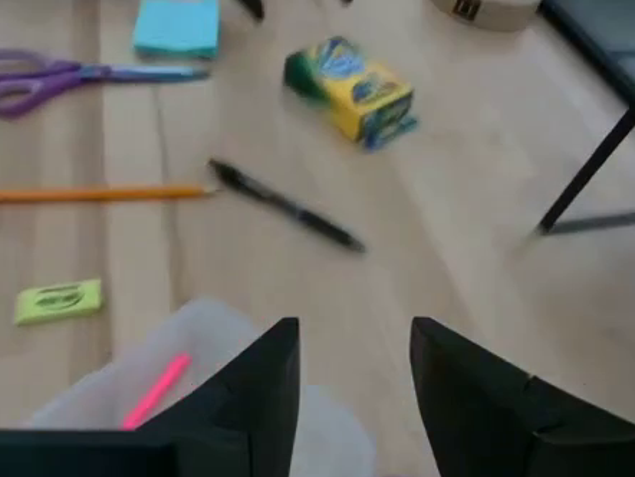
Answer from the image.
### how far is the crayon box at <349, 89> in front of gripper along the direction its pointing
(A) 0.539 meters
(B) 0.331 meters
B

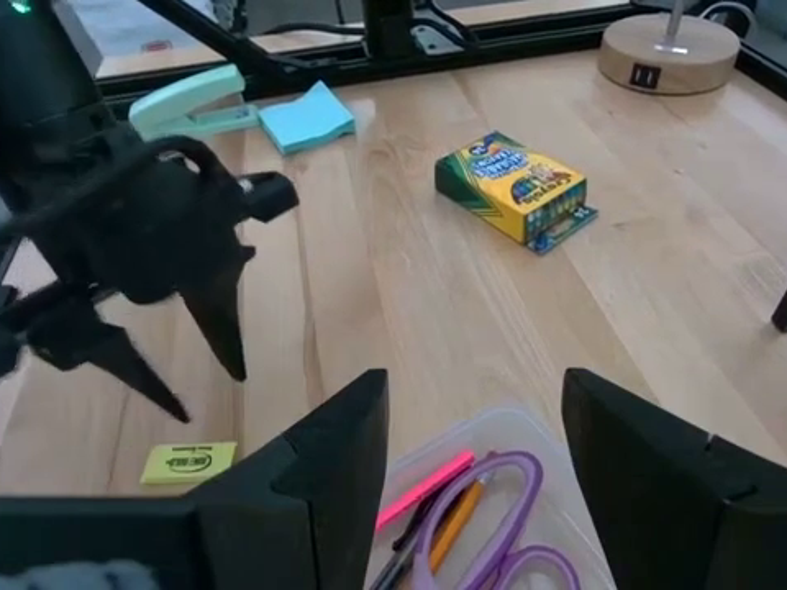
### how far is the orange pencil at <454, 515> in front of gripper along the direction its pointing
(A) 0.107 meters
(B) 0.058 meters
A

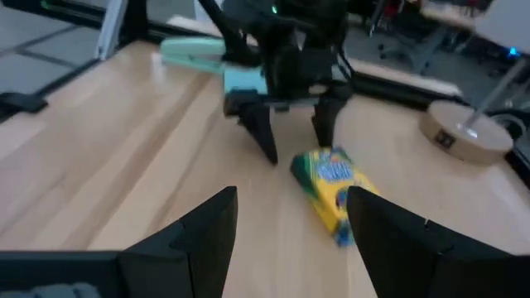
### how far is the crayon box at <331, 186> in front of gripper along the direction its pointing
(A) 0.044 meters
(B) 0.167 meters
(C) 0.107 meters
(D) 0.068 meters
B

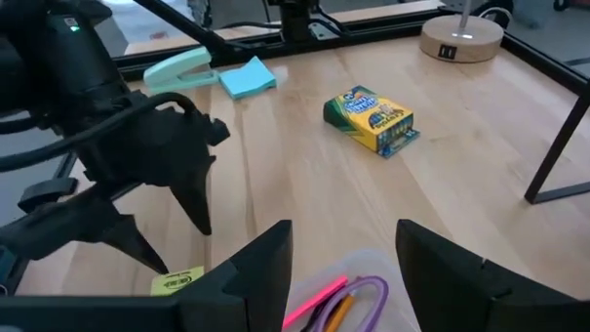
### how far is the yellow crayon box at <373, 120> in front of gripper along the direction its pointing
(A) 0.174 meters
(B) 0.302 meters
B

